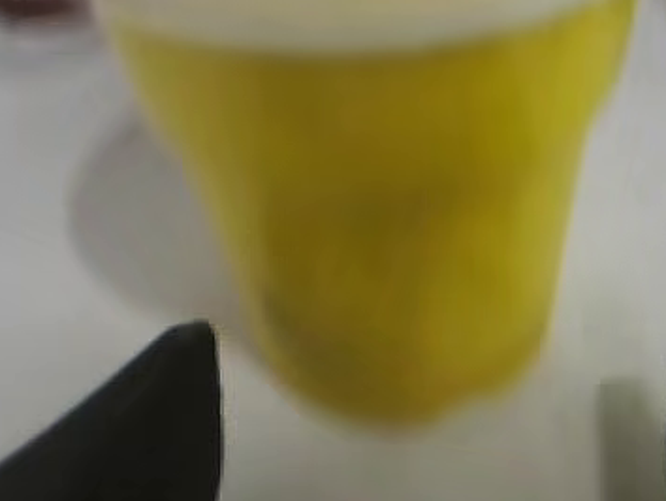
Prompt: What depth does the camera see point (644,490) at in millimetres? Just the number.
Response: 126

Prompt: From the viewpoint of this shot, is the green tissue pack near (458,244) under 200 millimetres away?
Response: not in the image

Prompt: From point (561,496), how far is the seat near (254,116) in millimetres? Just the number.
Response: seat not found

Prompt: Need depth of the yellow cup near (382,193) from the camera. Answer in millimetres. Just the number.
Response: 97

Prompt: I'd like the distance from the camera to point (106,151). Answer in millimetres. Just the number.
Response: 190

